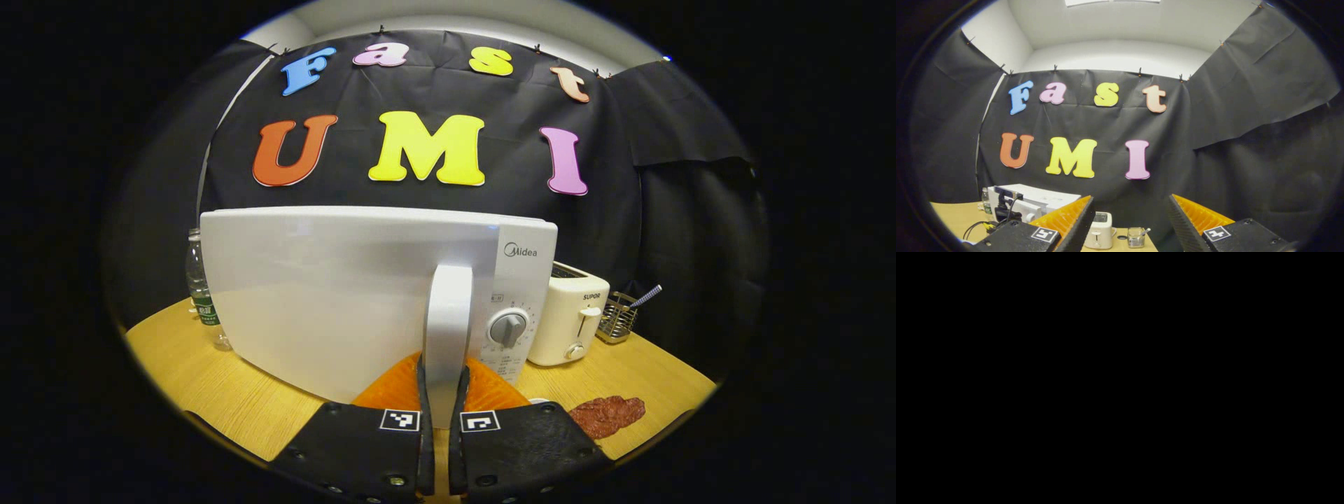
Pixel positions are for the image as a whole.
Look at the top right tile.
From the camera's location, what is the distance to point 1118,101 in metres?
1.189

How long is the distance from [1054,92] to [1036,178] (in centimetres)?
80.2

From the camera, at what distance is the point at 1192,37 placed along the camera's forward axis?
1835 millimetres

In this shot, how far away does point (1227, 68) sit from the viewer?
665 millimetres

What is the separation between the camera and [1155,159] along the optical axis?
984 mm

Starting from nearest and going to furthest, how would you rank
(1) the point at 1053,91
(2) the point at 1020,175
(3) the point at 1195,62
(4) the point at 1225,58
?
(4) the point at 1225,58 < (2) the point at 1020,175 < (1) the point at 1053,91 < (3) the point at 1195,62

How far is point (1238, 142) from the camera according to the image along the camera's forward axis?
1.896 feet

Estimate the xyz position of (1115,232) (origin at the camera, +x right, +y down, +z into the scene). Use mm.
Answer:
(-32, 683, 626)

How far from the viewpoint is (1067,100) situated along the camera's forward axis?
3.780ft

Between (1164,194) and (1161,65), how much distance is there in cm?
170.9

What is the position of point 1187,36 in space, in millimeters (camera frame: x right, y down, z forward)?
(1097, -1764, 1832)

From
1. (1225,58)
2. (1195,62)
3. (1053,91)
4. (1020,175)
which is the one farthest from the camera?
(1195,62)

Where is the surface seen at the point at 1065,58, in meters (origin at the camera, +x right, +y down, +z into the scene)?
(-0.783, -1.132, 1.803)

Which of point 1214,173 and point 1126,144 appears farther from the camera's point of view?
point 1126,144

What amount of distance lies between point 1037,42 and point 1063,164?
8.168 feet

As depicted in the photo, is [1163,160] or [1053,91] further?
[1053,91]

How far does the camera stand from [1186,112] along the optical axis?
3.746ft

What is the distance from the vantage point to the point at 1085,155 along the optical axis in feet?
3.232

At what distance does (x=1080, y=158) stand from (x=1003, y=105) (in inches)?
38.21

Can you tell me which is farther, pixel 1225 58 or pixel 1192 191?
pixel 1192 191

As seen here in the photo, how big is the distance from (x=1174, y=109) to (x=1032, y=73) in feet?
4.675

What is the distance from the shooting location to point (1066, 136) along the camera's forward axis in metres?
1.038

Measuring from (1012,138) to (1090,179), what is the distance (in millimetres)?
746
